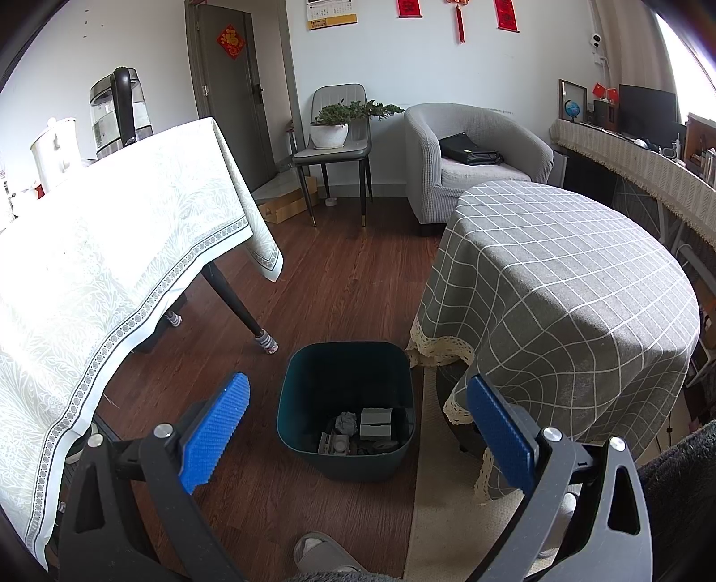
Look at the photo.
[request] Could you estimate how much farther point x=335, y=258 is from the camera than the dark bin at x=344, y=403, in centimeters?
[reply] 62.9
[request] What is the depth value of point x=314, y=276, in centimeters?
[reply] 119.0
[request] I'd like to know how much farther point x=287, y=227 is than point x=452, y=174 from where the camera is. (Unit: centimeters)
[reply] 54.0
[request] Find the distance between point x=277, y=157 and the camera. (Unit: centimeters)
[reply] 267.1
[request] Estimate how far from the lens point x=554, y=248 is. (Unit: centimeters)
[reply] 28.7
